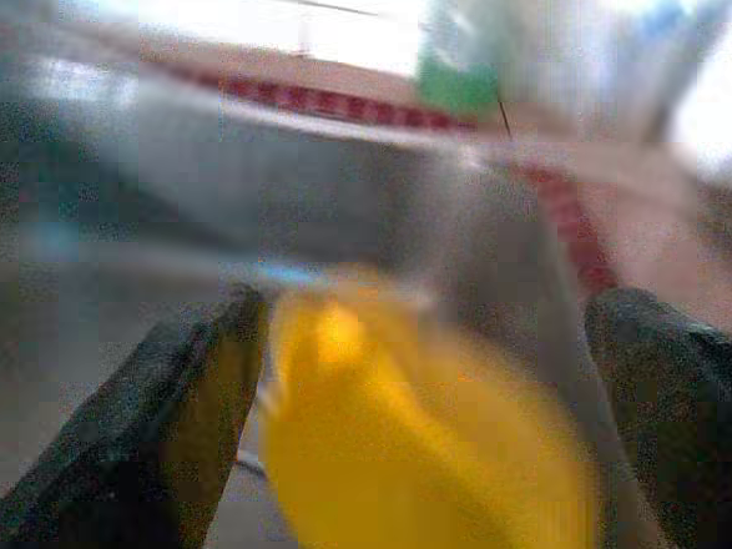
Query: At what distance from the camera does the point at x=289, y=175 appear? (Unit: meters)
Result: around 0.334 meters
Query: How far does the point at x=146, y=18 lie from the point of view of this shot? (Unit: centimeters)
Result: around 36.7 centimeters
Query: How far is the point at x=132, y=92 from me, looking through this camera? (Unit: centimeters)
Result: around 32.0 centimeters
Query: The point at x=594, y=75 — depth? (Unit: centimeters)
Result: around 31.4 centimeters
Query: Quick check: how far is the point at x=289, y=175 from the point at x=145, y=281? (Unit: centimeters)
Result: around 13.9 centimeters
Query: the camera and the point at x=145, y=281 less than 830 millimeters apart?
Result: yes
